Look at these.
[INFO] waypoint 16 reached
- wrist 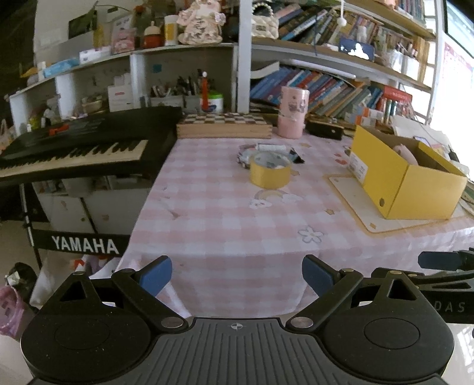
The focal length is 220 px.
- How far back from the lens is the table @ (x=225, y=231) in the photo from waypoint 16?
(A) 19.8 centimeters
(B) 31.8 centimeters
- (B) 31.8 centimeters
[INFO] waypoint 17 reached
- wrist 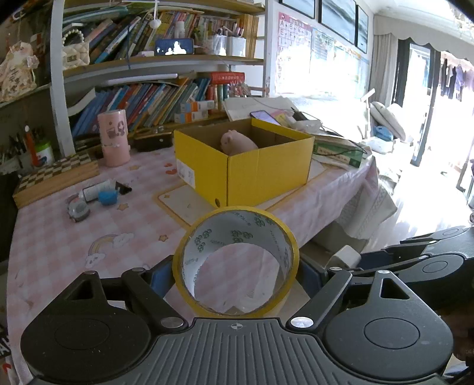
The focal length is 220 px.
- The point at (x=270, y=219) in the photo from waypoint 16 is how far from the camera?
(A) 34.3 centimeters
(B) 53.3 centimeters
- (A) 34.3 centimeters
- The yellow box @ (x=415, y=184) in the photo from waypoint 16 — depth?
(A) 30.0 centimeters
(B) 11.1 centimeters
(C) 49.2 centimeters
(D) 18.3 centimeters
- (A) 30.0 centimeters
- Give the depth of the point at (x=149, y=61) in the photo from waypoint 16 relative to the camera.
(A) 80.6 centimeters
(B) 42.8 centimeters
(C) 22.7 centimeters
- (A) 80.6 centimeters
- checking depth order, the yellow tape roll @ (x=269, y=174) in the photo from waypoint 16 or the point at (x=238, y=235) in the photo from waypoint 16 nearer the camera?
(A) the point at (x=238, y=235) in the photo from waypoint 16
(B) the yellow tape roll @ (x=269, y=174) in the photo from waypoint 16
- (A) the point at (x=238, y=235) in the photo from waypoint 16
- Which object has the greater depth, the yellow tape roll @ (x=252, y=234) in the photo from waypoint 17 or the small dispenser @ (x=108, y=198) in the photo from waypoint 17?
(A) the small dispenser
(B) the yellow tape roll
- (A) the small dispenser
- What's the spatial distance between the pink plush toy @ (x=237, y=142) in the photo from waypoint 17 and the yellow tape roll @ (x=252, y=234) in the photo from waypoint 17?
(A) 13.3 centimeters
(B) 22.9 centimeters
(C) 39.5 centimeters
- (C) 39.5 centimeters
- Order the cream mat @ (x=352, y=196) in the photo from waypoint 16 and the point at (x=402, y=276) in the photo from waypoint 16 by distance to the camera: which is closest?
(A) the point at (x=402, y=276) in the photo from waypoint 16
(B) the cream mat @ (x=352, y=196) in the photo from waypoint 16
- (A) the point at (x=402, y=276) in the photo from waypoint 16
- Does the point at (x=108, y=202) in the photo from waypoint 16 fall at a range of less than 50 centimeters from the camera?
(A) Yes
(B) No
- (B) No
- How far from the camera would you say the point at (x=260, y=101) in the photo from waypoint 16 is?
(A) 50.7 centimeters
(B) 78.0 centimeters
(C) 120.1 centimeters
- (B) 78.0 centimeters
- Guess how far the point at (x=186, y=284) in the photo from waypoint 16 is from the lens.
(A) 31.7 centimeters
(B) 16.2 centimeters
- (A) 31.7 centimeters
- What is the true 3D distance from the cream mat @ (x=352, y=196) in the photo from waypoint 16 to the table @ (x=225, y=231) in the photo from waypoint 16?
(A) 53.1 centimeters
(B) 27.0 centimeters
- (B) 27.0 centimeters
